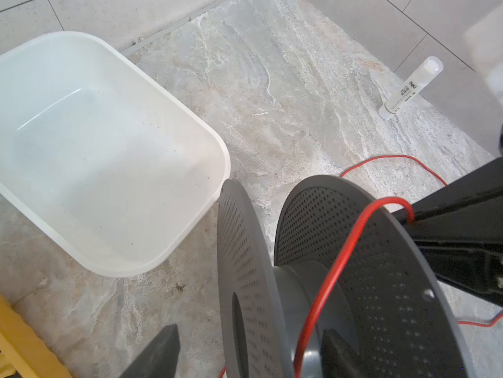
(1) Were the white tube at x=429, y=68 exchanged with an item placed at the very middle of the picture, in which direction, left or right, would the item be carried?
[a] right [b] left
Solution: a
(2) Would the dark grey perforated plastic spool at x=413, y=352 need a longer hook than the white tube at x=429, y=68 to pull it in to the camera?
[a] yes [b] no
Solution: b
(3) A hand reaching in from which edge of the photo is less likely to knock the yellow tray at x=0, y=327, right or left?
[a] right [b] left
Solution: a
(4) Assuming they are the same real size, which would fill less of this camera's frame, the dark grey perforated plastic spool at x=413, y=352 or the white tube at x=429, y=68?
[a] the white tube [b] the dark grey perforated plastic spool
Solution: a
